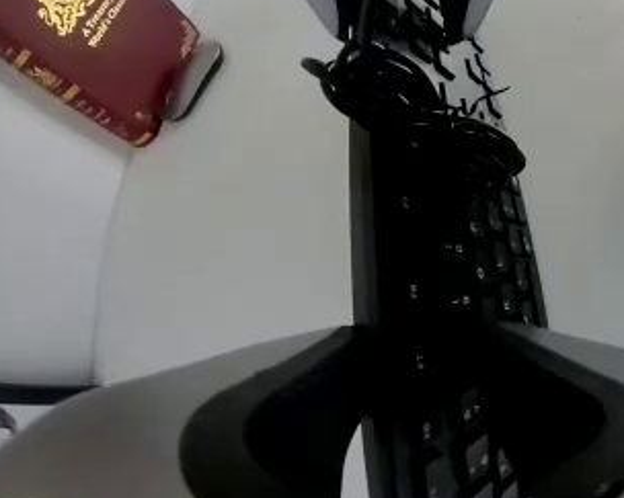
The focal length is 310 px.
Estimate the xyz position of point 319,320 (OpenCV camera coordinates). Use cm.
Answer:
(0.4, 4.8, 21.5)

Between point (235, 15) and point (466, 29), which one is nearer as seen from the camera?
point (466, 29)

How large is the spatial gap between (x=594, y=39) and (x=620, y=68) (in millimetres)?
35

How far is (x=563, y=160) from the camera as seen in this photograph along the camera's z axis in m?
0.149

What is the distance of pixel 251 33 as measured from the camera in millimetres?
312

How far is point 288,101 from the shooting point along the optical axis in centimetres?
26.2

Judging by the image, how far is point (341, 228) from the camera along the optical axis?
21.7 centimetres

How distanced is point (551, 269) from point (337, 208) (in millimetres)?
147

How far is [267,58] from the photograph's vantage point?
28.8cm

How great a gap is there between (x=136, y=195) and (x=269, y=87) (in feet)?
0.622

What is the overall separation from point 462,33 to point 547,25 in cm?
13.6

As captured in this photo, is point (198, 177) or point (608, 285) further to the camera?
point (198, 177)

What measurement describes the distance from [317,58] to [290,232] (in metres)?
0.165

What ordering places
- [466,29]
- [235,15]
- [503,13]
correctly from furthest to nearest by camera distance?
[235,15] → [503,13] → [466,29]

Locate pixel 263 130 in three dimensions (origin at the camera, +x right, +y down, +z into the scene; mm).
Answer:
(-46, -103, 268)

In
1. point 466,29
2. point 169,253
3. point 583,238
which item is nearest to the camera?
point 466,29

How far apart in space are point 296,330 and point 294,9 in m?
0.328

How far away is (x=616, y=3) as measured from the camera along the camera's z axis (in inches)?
4.87

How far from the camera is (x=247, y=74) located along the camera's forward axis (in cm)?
29.6

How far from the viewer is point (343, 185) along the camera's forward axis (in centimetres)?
22.1

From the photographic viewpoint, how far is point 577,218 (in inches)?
5.61

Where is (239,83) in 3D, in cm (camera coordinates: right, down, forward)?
(-8.3, -16.6, 29.8)

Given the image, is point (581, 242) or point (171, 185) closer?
point (581, 242)
